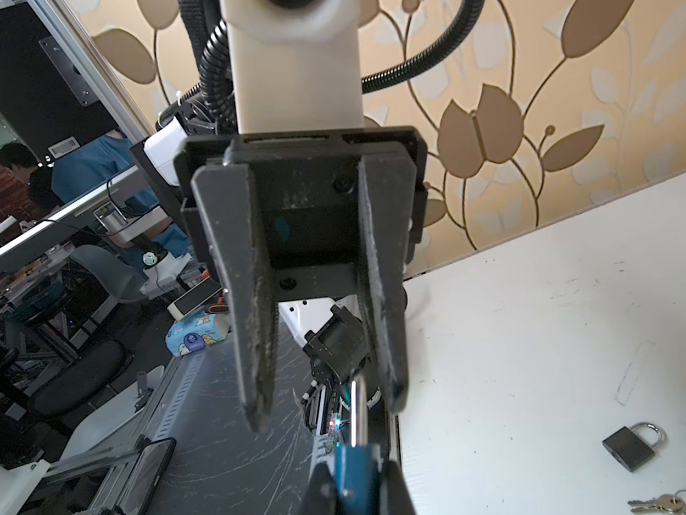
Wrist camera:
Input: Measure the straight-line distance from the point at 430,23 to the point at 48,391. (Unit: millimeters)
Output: 1647 mm
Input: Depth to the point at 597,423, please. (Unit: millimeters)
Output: 382 mm
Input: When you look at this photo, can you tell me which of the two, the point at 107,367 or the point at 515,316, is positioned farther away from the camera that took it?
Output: The point at 107,367
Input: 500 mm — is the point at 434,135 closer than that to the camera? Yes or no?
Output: No
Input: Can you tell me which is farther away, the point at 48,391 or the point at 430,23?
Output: The point at 48,391
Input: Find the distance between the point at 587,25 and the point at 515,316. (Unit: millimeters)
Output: 443 mm
